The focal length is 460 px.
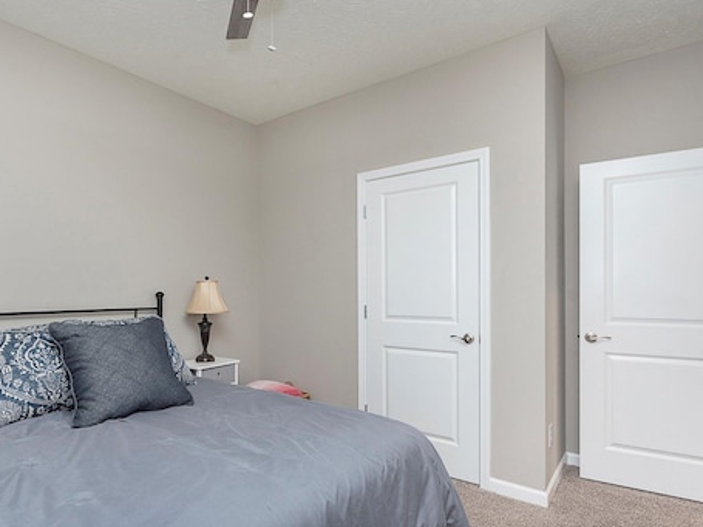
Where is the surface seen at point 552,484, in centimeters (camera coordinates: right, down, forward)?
(118, 133, 287)

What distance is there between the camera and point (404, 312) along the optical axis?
3.28 m

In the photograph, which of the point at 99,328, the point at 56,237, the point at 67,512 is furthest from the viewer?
the point at 56,237

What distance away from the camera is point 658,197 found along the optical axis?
3.00 m

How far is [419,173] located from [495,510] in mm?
2095

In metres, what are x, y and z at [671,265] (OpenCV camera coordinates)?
(1.85, 0.02, 2.95)

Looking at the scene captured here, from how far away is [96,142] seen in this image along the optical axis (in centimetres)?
283

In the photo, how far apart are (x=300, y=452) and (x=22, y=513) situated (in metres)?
0.79

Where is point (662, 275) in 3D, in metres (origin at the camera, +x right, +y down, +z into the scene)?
(1.82, 0.08, 2.97)

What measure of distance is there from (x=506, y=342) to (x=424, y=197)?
1071 mm

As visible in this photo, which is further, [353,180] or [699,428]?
[353,180]

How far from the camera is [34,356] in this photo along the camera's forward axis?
186 centimetres

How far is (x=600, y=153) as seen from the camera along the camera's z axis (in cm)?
337

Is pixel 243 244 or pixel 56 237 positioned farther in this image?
pixel 243 244

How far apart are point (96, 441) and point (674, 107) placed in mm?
3684

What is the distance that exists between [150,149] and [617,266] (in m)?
3.17

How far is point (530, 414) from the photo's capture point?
9.12ft

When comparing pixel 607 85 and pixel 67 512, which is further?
pixel 607 85

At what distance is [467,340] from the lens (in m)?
2.99

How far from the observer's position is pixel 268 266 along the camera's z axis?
3995 millimetres

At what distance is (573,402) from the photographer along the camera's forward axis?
3.36 m

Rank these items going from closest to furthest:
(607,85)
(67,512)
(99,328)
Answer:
(67,512), (99,328), (607,85)

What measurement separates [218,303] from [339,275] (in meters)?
0.94
